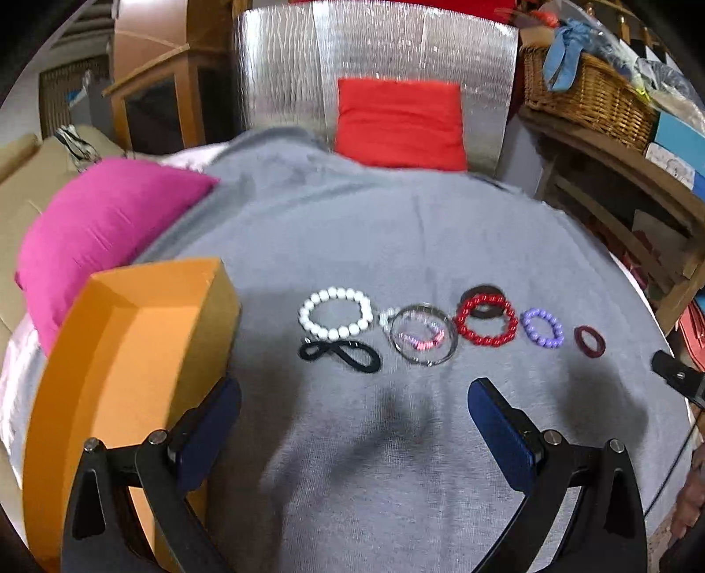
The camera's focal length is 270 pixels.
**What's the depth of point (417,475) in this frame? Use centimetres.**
15.2 centimetres

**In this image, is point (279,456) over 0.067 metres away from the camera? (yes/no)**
yes

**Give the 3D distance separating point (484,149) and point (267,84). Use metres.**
0.831 metres

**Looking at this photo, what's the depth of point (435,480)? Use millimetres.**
147 millimetres

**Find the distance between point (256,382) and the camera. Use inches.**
8.1 inches

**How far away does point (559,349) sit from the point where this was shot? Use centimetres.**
22.2 centimetres

